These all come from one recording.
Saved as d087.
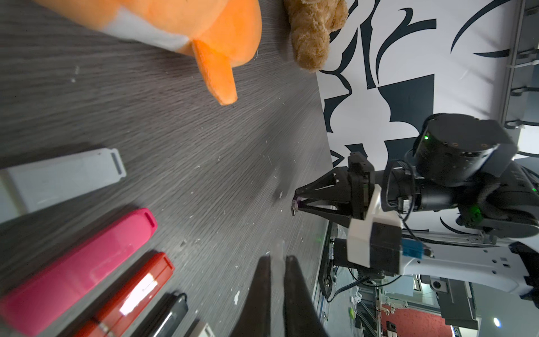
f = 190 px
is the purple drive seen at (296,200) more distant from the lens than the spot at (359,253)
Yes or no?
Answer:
Yes
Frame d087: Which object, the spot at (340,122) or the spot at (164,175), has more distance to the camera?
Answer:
The spot at (340,122)
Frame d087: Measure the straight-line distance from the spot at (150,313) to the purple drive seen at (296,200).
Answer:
19.3 centimeters
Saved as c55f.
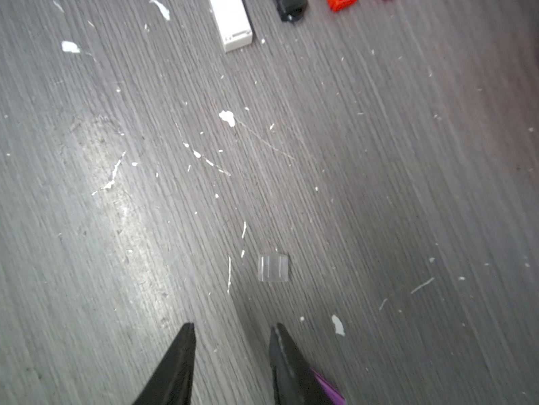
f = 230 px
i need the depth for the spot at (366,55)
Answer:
15.2 centimeters
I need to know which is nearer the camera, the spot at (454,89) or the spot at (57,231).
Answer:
The spot at (57,231)
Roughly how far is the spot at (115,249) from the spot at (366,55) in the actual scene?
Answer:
19.0 centimeters
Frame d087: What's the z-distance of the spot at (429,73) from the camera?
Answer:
50.3 centimeters
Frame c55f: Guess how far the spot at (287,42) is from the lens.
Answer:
14.5 centimeters
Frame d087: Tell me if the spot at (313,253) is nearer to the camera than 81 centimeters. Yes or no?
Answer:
Yes
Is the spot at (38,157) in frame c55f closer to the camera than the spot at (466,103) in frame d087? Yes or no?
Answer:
Yes
